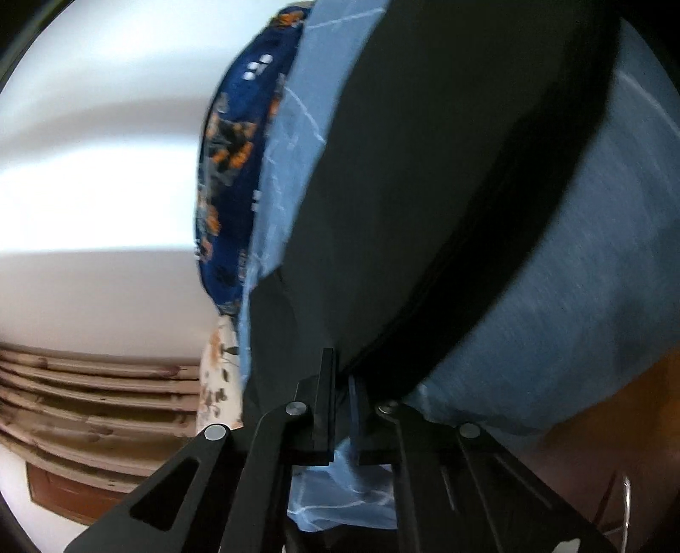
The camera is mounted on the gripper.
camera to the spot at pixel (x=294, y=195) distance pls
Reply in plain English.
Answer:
The estimated depth of the spot at pixel (x=294, y=195) from the camera is 249mm.
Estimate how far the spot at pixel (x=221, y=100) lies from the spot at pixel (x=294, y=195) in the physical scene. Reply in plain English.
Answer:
The estimated distance from the spot at pixel (x=221, y=100) to the spot at pixel (x=294, y=195) is 373mm.
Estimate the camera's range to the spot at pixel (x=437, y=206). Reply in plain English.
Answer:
The camera's distance to the spot at pixel (x=437, y=206) comes out to 77mm.
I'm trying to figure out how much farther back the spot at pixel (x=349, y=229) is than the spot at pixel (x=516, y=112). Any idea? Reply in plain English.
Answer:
The spot at pixel (x=349, y=229) is more remote from the camera than the spot at pixel (x=516, y=112) by 77mm.
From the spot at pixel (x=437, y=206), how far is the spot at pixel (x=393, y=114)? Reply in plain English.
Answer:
Measured in 3D, the distance from the spot at pixel (x=437, y=206) to the spot at pixel (x=393, y=114) is 50mm.
